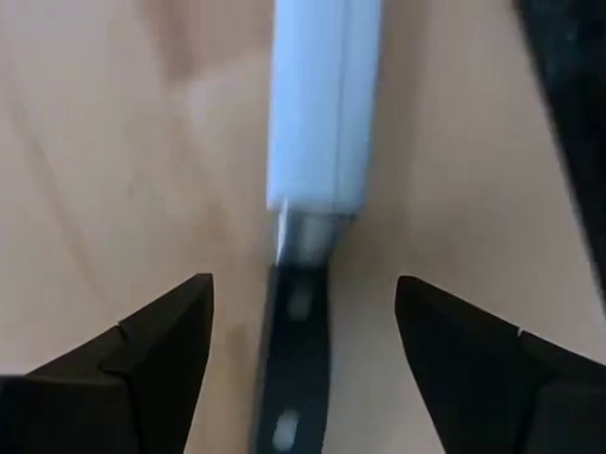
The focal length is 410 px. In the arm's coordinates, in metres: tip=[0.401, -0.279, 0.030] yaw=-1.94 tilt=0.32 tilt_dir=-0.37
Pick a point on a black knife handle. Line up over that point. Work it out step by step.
Black knife handle: at (296, 344)
Going straight down, the gripper lands at: (307, 301)
Gap right in the image ≈ -0.004 m
Gap up in the image ≈ -0.009 m
Image right, in the arm's axes = (cos(yaw), sin(yaw)) = (cos(-1.94), sin(-1.94)) = (-0.361, -0.933)
Image up, in the arm's axes = (-sin(yaw), cos(yaw)) = (0.933, -0.361)
Move = gap right × image right + gap up × image up = -0.004 × (-0.361, -0.933) + (-0.009) × (0.933, -0.361) = (-0.007, 0.007) m
New position = tip + move = (0.401, -0.279) + (-0.007, 0.007) = (0.394, -0.272) m
Distance to move = √((-0.007)² + 0.007²) = 0.010 m
Already lined up (within 0.02 m)? 0.010 < 0.02, so yes
